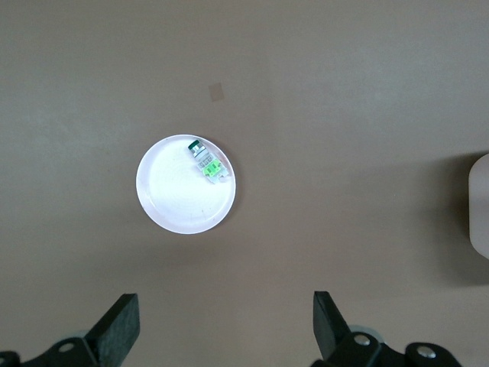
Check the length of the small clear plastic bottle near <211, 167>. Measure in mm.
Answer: about 77 millimetres
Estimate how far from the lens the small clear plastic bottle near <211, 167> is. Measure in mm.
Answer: about 525 millimetres
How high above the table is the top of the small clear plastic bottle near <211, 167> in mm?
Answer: about 30 millimetres
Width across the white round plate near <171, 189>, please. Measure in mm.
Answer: about 185 millimetres
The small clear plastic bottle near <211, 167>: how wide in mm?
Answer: about 35 millimetres
